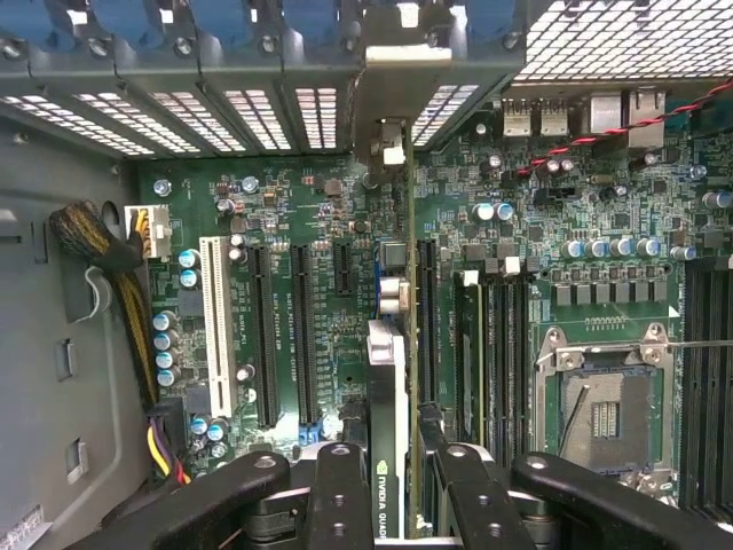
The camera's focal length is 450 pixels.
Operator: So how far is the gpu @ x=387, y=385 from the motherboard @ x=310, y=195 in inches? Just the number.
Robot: 4.7
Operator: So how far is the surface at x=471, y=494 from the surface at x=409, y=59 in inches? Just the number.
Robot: 3.9
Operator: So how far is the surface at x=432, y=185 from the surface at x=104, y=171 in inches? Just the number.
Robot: 5.9
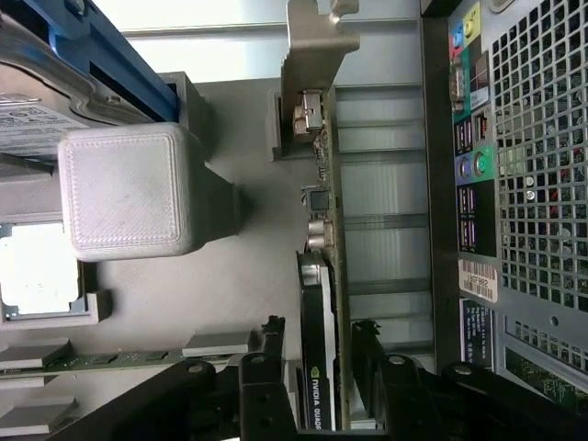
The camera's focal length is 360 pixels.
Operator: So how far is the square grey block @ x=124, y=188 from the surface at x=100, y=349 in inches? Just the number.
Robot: 7.2
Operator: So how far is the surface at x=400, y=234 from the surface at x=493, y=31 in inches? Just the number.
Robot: 4.5
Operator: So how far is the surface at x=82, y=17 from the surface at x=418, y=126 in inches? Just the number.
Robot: 7.2
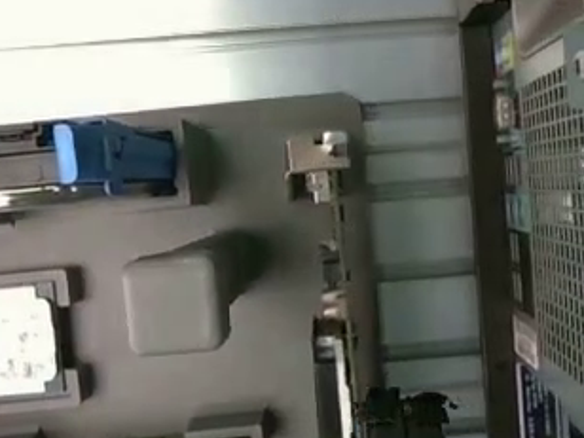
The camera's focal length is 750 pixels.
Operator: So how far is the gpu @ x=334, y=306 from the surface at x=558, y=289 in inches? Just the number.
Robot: 3.4
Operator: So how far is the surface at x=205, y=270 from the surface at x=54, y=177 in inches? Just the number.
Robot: 2.0
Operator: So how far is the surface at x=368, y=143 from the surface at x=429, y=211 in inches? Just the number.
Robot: 1.8
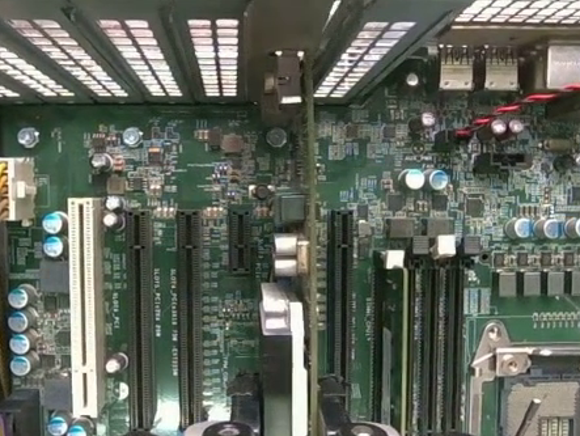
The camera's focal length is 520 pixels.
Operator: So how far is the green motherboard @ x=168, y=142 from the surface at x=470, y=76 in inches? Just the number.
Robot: 4.8
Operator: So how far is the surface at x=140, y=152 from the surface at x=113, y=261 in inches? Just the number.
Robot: 1.8
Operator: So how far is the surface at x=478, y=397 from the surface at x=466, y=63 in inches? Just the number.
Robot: 5.4
